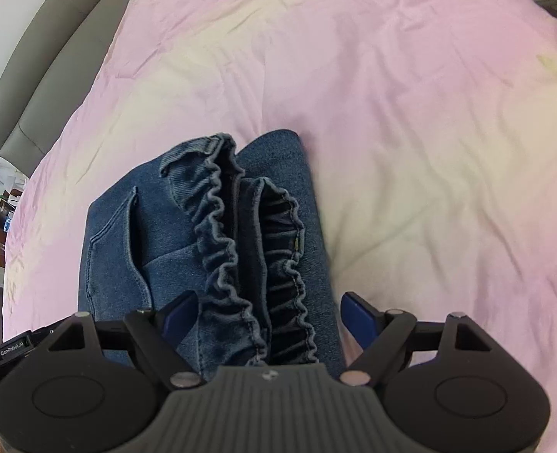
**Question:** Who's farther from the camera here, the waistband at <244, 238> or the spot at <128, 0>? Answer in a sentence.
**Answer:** Of the waistband at <244, 238> and the spot at <128, 0>, the camera is farther from the spot at <128, 0>.

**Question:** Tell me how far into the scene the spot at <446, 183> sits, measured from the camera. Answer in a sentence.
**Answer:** The spot at <446, 183> lies at roughly 17.6 centimeters from the camera.

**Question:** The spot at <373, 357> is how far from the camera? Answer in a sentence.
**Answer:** The depth at the spot at <373, 357> is 6.7 centimeters.

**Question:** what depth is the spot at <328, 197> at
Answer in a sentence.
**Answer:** The photo places the spot at <328, 197> at a depth of 22.0 centimeters.

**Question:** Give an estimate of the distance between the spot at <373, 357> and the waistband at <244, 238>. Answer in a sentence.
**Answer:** Taking depth into account, the spot at <373, 357> and the waistband at <244, 238> are 9.5 centimeters apart.

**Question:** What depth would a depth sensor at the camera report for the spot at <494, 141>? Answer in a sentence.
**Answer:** From the lens, the spot at <494, 141> is about 16.3 centimeters away.

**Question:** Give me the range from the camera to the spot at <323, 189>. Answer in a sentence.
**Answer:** Along the camera's viewing axis, the spot at <323, 189> is 22.5 centimeters out.

